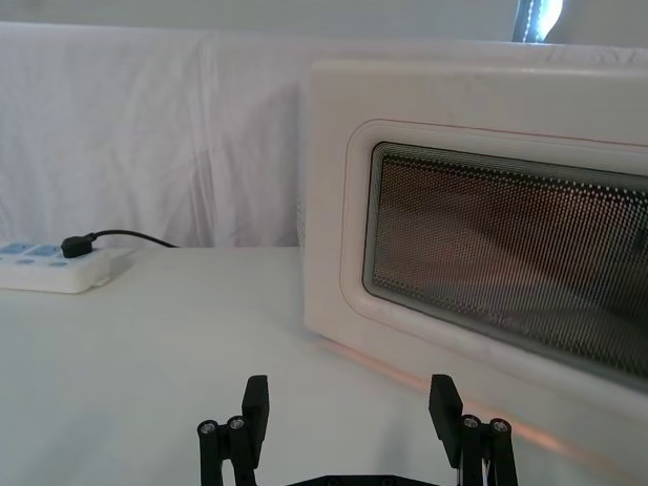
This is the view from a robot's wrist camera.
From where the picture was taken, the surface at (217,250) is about twenty-four inches away.
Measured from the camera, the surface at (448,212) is twelve inches away.
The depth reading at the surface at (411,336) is thirteen inches.
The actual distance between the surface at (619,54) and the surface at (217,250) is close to twenty-eight inches.
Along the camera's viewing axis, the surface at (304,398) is thirteen inches out.
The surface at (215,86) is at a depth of twenty-four inches.
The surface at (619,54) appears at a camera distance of twenty-six inches.
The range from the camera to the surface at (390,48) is twenty-four inches.
